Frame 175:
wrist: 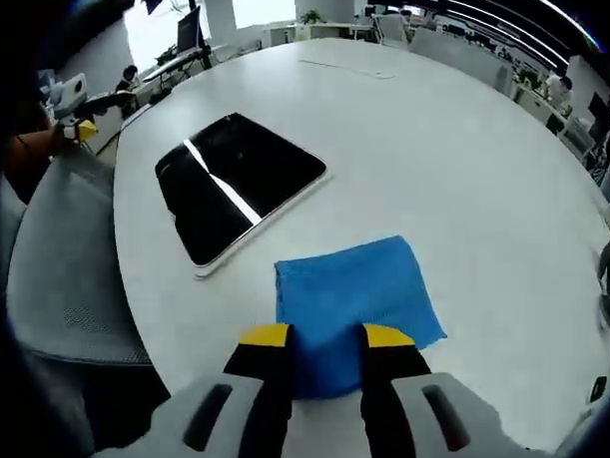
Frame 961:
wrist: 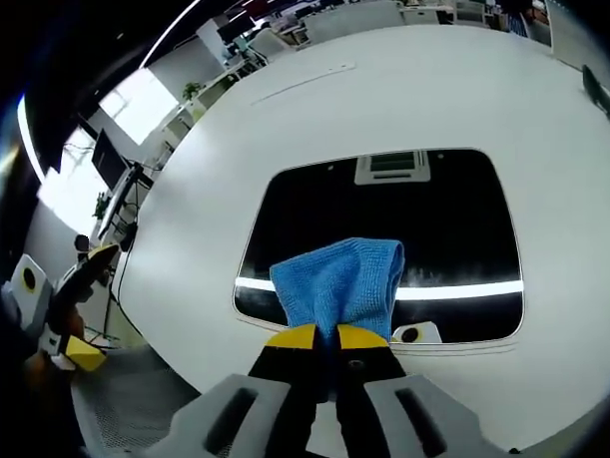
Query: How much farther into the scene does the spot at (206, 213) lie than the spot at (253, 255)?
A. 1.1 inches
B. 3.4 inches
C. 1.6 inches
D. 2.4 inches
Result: B. 3.4 inches
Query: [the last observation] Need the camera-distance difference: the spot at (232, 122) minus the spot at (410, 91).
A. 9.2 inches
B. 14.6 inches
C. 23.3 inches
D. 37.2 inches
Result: A. 9.2 inches
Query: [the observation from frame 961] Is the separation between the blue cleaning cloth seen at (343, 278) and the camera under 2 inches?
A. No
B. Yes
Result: A. No
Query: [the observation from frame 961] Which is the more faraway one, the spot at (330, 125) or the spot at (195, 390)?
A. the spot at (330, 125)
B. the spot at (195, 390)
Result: A. the spot at (330, 125)
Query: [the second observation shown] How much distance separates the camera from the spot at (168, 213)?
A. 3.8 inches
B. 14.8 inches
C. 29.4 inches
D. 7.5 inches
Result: B. 14.8 inches
